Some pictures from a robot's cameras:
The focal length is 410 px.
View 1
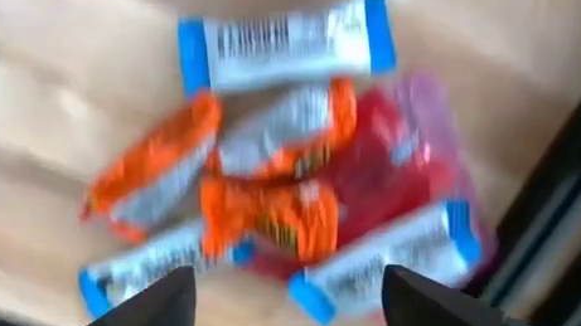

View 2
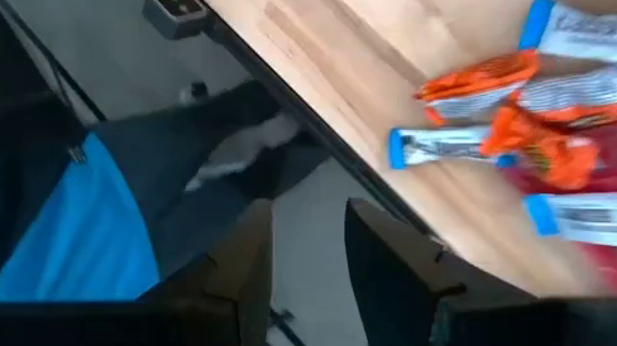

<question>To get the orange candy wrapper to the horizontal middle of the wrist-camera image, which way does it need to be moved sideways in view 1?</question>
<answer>right</answer>
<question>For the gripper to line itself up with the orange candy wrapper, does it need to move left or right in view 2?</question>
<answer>right</answer>
